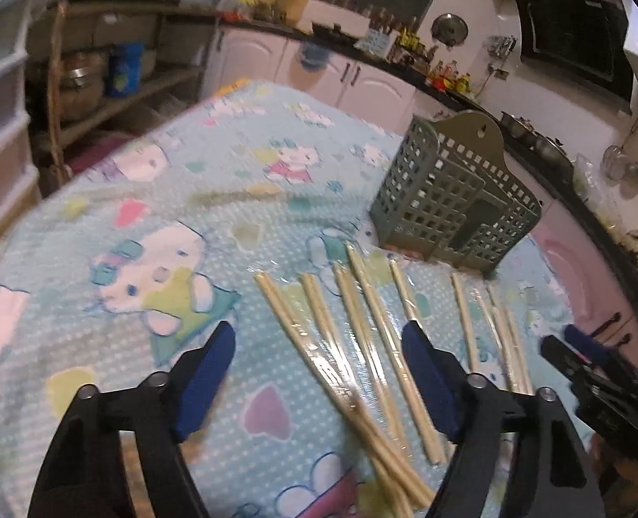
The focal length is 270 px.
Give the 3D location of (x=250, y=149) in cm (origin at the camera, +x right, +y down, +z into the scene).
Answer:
(-8.3, -13.4, 30.6)

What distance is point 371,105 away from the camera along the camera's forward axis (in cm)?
145.0

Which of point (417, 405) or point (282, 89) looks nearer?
point (417, 405)

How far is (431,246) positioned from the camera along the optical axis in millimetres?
271

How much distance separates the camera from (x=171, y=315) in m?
0.14

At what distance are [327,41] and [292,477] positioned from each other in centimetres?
171.4

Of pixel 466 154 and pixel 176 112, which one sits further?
pixel 176 112

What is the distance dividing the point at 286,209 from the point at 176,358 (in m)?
0.16

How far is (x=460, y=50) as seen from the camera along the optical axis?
146.8 centimetres

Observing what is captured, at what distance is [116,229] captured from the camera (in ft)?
0.53

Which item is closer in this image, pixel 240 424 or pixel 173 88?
pixel 240 424

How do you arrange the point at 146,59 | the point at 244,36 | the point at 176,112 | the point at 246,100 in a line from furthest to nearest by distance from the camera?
1. the point at 244,36
2. the point at 176,112
3. the point at 146,59
4. the point at 246,100

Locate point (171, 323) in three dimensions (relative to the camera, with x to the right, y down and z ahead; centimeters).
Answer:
(-8.5, 3.7, 13.7)

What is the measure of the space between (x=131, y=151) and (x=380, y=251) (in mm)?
278

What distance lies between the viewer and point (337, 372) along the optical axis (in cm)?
15.5

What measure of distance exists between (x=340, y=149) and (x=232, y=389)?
1.213 feet

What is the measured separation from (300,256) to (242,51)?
157.0cm

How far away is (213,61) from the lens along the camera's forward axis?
1.19 metres

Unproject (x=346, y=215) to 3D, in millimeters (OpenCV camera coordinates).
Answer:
(29, -45, 276)

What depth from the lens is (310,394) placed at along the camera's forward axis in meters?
0.14

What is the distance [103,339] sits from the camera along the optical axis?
11.1 cm

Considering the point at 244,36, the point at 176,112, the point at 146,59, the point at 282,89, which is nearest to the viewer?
the point at 282,89

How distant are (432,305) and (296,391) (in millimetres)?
149
